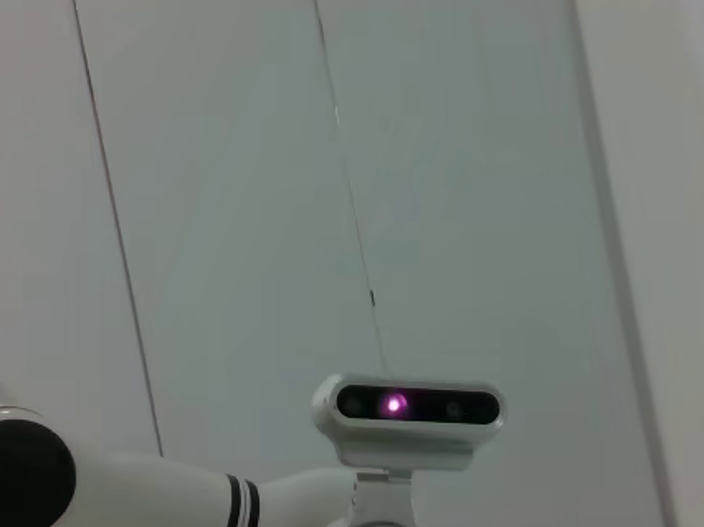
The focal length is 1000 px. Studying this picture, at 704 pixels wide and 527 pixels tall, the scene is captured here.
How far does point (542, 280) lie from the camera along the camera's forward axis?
1420 millimetres

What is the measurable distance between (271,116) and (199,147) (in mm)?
116

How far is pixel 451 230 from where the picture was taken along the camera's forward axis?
1.442m

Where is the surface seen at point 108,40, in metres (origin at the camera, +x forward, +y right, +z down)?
(1.510, -0.359, -0.329)

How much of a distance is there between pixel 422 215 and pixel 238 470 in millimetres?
452

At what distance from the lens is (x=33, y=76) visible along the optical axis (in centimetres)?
150.6

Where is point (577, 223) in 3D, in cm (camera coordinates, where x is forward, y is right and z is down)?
(142.3, 32.2, -5.7)

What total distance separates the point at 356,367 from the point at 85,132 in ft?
1.726

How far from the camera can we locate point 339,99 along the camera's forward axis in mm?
1476

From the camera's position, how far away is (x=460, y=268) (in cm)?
143.5

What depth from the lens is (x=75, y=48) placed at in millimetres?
1508

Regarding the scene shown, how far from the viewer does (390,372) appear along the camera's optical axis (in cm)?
142.8

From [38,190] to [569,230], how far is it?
0.771 m

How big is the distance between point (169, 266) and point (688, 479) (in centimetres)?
77.0

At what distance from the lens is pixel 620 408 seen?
1.385 m

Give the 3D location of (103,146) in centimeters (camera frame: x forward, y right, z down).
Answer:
(149.2, -36.4, -17.2)

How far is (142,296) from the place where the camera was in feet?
4.802

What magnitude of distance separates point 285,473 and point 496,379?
0.331 m
